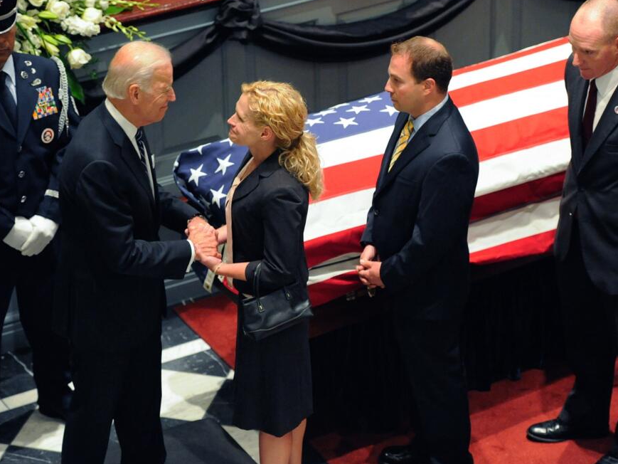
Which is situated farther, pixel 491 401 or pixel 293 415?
pixel 491 401

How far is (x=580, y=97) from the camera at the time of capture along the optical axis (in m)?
7.98

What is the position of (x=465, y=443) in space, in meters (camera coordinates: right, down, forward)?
(0.53, 0.72, 8.08)

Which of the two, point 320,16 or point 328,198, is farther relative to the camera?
point 320,16

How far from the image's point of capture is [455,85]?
987cm

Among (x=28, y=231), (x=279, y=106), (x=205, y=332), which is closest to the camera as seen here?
(x=279, y=106)

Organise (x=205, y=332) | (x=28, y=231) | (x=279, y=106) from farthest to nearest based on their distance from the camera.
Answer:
(x=205, y=332) → (x=28, y=231) → (x=279, y=106)

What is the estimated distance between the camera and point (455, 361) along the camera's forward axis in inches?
310

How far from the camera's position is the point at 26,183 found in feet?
27.8

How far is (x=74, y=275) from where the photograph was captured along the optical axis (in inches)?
279

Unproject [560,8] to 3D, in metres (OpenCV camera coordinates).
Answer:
(1.34, -1.19, 12.74)

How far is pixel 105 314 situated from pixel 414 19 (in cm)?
487

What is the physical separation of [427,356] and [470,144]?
2.70 ft

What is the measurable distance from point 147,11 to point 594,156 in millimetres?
3239

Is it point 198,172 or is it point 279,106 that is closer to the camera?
point 279,106

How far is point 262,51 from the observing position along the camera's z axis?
36.5 feet

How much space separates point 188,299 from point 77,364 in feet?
12.9

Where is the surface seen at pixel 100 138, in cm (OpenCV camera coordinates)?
(-59, -27, 678)

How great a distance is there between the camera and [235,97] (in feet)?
36.6

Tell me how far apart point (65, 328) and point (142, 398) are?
0.47m

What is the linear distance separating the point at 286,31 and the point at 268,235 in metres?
4.15

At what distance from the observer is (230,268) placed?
7172 millimetres

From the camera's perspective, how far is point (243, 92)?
7042mm
